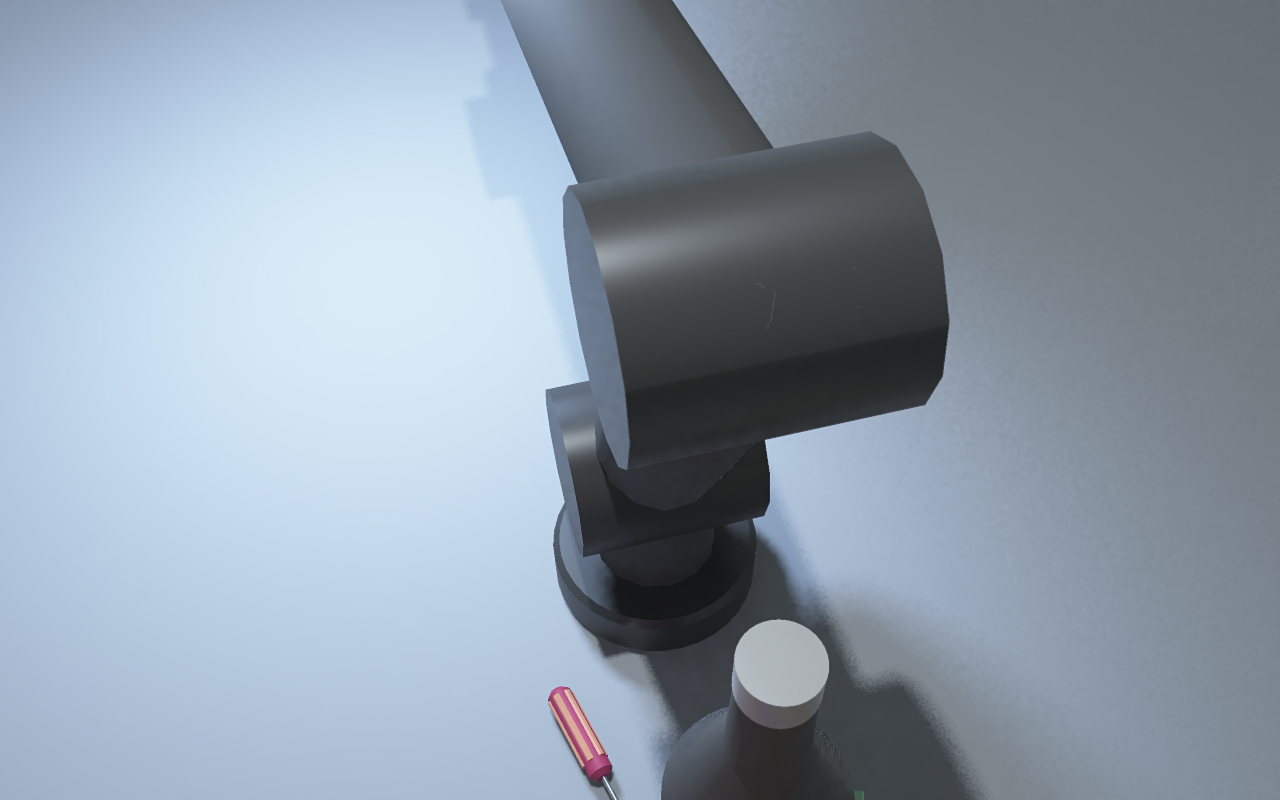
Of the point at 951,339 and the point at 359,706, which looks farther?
the point at 951,339

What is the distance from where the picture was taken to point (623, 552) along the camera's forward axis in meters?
0.676

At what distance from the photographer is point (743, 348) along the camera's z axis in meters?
0.350

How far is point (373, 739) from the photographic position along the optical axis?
677 millimetres

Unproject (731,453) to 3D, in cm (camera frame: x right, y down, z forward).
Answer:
(3.7, 2.2, 47.9)

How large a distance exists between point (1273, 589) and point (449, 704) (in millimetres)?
506

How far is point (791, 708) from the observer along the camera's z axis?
0.369 meters

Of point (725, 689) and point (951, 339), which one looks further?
point (951, 339)

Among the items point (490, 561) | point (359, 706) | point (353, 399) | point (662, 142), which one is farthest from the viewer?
point (353, 399)

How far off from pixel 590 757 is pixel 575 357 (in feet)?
0.998

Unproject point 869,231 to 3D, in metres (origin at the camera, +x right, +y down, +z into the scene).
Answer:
(0.069, -0.050, 0.355)

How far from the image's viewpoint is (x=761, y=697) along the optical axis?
0.369 metres

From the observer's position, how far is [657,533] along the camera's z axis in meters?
0.632

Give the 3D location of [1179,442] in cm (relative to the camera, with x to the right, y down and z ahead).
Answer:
(36.4, 2.9, 80.1)

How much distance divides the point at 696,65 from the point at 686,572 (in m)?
0.332

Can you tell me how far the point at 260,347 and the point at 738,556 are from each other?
392 mm

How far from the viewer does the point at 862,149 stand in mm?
373

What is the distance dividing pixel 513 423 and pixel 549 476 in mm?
52

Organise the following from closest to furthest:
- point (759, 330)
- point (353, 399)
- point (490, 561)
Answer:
point (759, 330)
point (490, 561)
point (353, 399)

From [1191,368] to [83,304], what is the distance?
31.99 inches

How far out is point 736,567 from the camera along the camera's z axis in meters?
0.704

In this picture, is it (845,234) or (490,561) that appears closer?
(845,234)

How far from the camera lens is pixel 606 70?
1.494 feet
